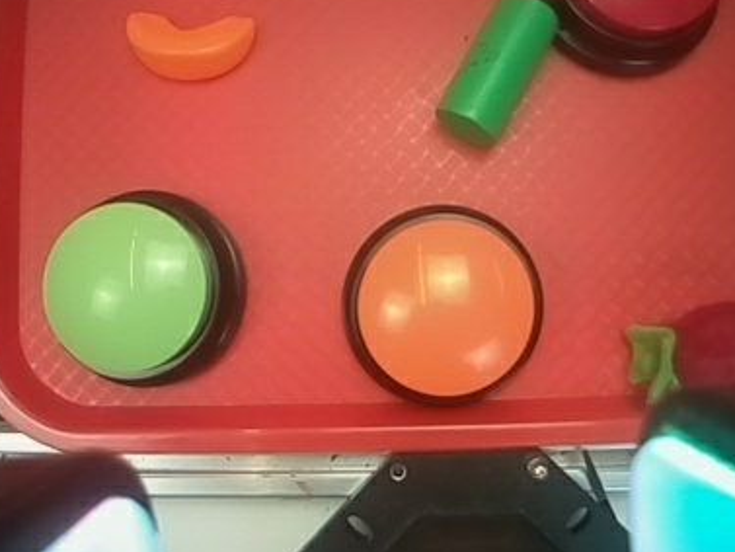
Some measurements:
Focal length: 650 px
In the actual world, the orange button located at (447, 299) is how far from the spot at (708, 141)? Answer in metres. My estimate is 0.152 m.
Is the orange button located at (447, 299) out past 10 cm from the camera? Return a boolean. true
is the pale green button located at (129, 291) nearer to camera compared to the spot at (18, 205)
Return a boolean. true
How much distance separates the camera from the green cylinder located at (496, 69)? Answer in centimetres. It's roughly 27.0 cm from the lens.
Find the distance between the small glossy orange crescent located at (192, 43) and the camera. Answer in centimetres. The small glossy orange crescent located at (192, 43) sits about 29.5 cm away.
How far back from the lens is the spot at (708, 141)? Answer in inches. The spot at (708, 141) sits about 11.5 in away.
